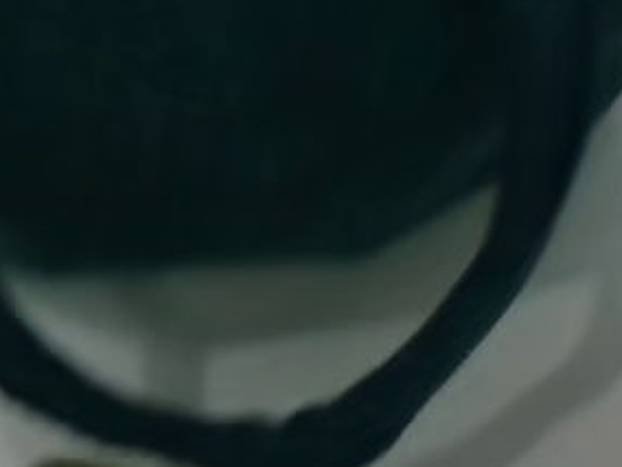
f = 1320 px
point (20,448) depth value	12.5 in
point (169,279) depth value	13.2 in
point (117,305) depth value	13.1 in
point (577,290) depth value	13.2 in
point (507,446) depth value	12.5 in
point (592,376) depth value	12.8 in
